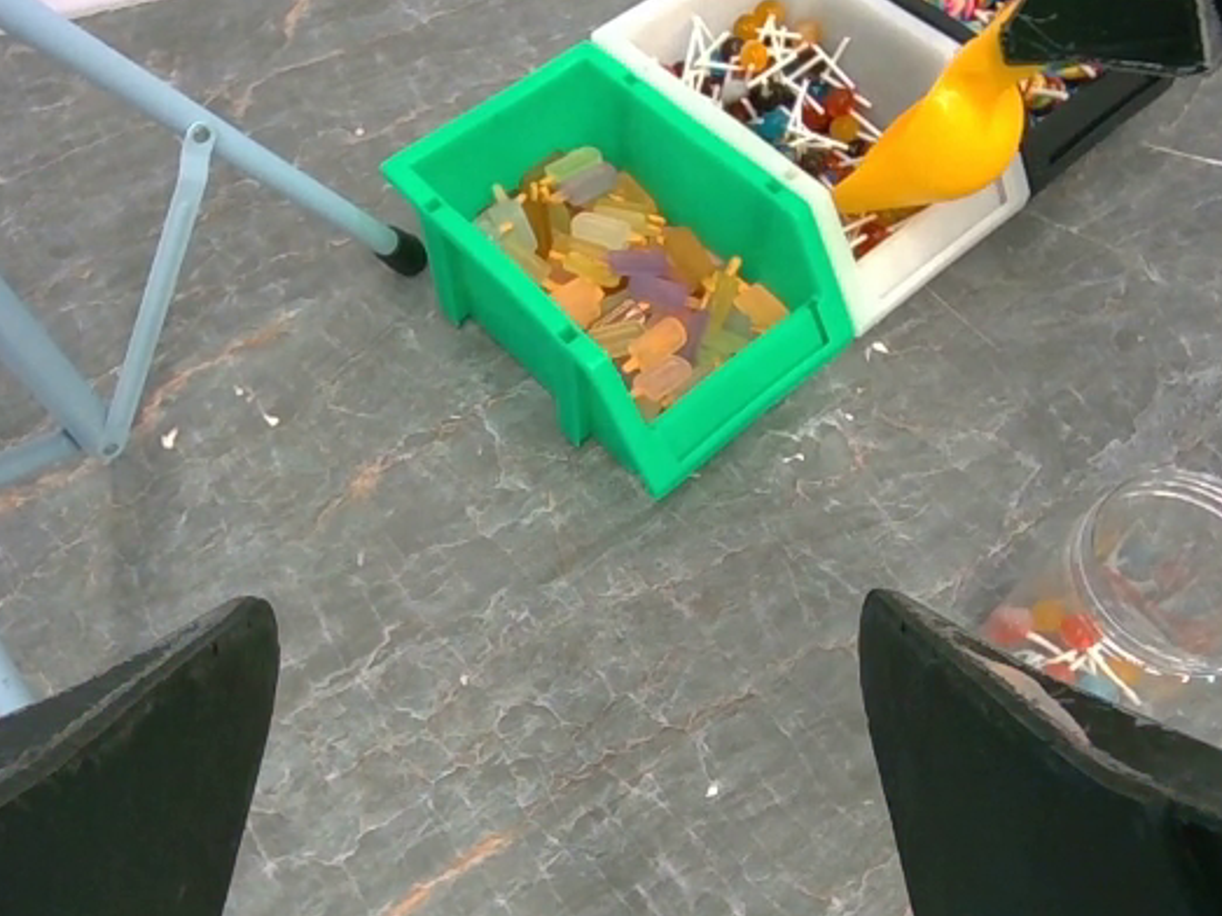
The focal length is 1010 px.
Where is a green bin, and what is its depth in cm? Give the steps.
Position in the image: (578, 103)
Edge pixels: (475, 109), (770, 405)
Apparent size = √((770 − 475)² + (405 − 109)²) = 418 px
Physical size ≈ 18.3 cm
Distance from the camera = focal length × physical size / apparent size = 1010 × 18.3 / 418 = 44.2 cm
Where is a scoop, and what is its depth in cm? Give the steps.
Position in the image: (949, 148)
Edge pixels: (921, 98), (1002, 173)
Apparent size = √((1002 − 921)² + (173 − 98)²) = 110 px
Physical size ≈ 4.3 cm
Distance from the camera = focal length × physical size / apparent size = 1010 × 4.3 / 110 = 39.5 cm
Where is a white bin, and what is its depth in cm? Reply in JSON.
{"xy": [900, 50], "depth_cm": 47.0}
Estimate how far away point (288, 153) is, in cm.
54.7
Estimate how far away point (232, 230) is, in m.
0.52
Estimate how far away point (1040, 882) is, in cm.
9.1
